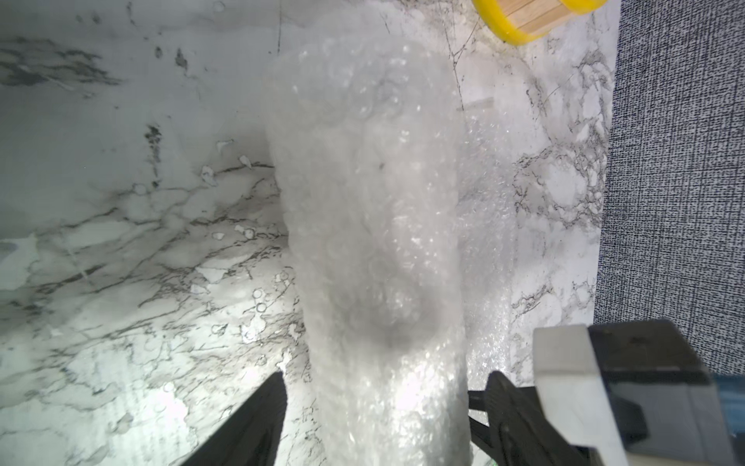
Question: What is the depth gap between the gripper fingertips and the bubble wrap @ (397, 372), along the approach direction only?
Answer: 0.4 in.

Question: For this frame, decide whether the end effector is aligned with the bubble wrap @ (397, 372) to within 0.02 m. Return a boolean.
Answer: True

